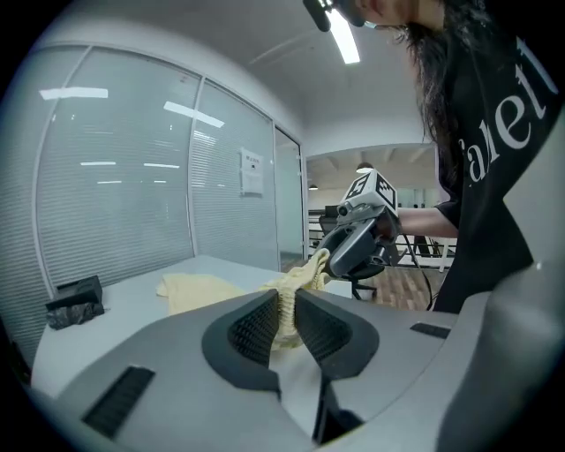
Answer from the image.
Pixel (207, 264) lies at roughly 0.736 metres from the camera.
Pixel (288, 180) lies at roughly 2.082 metres from the camera.
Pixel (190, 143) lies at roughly 0.809 metres from the camera.
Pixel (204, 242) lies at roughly 0.974 metres from the camera.
